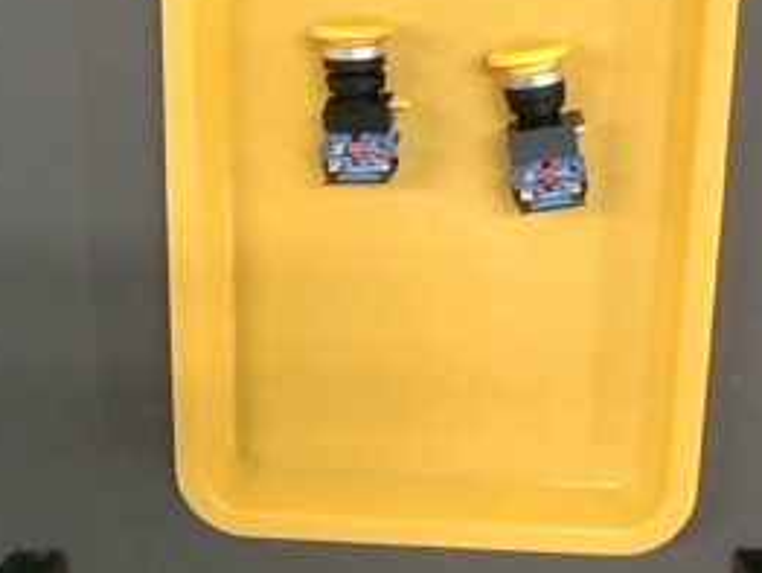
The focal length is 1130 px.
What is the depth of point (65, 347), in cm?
59.7
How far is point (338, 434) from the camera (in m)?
0.598
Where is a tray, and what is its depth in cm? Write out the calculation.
Location: (417, 362)
Edge pixels: (171, 199), (720, 221)
Size in the image = √((720 - 171)² + (221 - 199)²) = 549 px
True size ≈ 26.4 cm
Distance = focal length × true size / size in the image = 1130 × 26.4 / 549 = 54.3 cm
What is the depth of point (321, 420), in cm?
59.7
